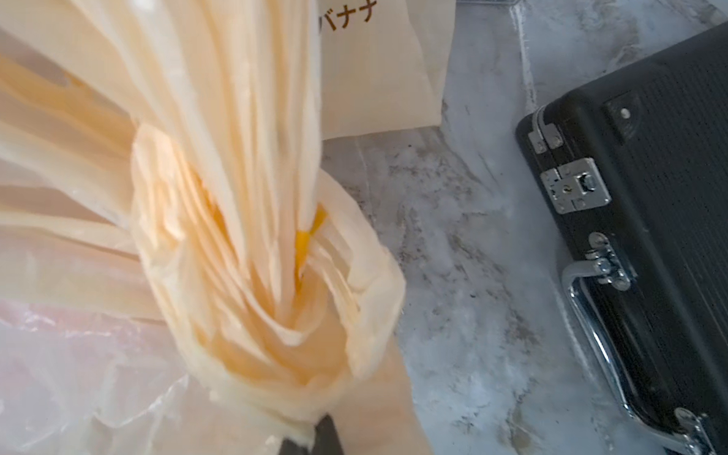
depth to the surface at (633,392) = 12 in
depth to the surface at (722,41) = 11 in
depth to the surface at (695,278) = 10 in
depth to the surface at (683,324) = 10 in
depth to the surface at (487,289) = 11 in
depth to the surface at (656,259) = 10 in
